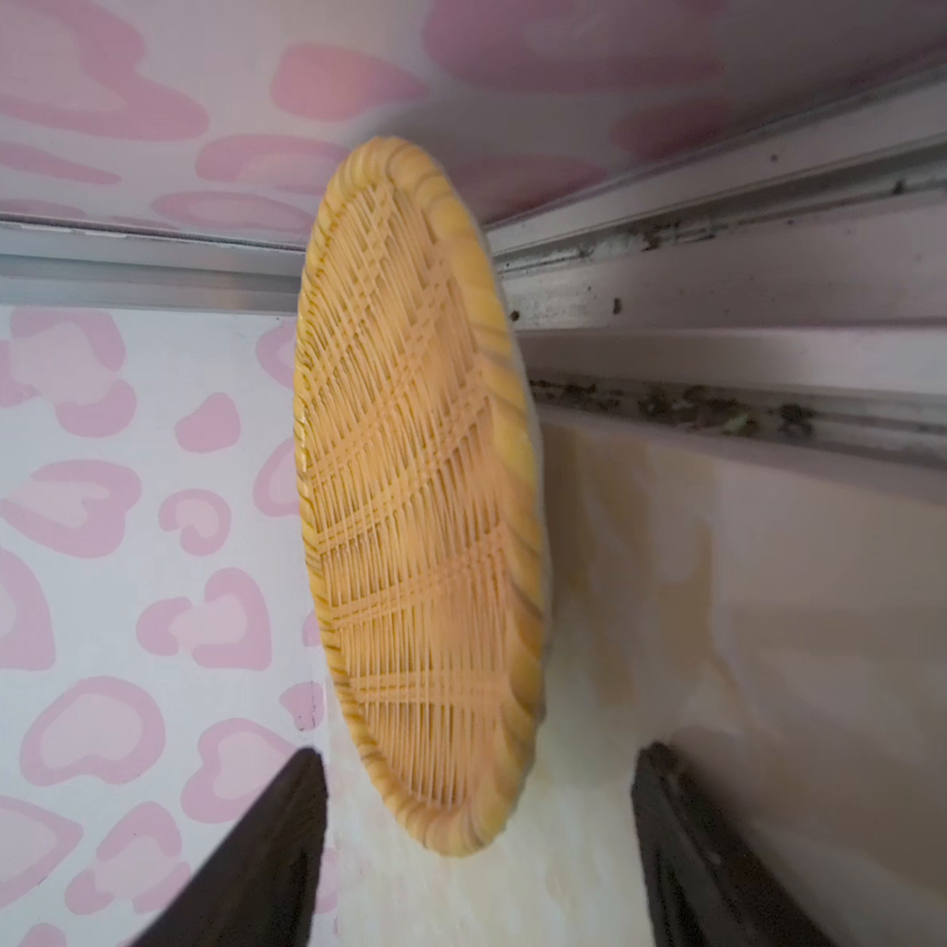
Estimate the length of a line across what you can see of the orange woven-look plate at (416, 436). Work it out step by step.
Real size ≈ 15.2 cm
Edges: (394, 139), (446, 853)
Size in the image = √((446 − 394)² + (853 − 139)²) = 716 px
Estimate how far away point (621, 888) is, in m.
0.108
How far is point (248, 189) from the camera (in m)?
0.191
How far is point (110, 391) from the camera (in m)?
0.290
